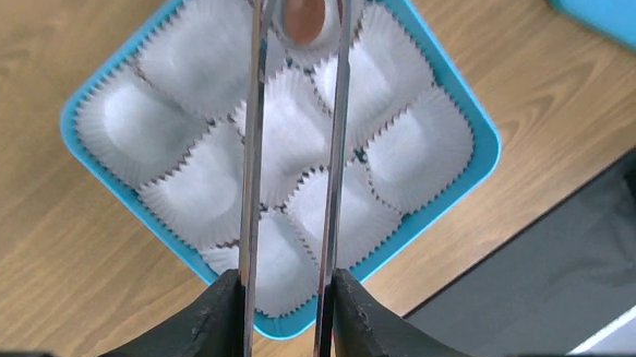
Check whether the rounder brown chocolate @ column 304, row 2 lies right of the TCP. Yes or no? yes
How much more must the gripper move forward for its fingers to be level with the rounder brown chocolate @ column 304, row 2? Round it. 18 centimeters
